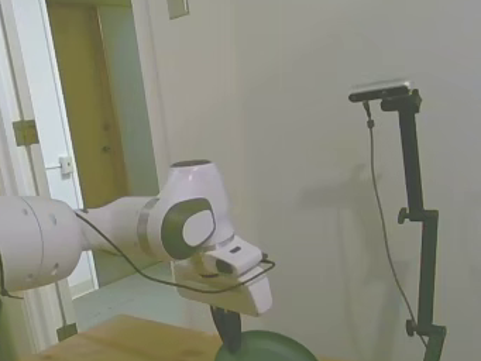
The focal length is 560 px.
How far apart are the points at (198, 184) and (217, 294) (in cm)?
20.3
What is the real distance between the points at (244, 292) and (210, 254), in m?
0.08
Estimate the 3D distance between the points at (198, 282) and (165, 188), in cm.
20.8
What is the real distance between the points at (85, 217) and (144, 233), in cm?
8.7
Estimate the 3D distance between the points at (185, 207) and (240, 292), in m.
0.18
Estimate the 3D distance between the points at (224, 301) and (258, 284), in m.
0.08
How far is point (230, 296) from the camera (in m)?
0.91
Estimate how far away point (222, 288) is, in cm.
91.4
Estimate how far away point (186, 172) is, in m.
0.82
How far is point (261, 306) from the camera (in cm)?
86.9
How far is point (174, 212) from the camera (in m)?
0.78
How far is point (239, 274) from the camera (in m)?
0.85
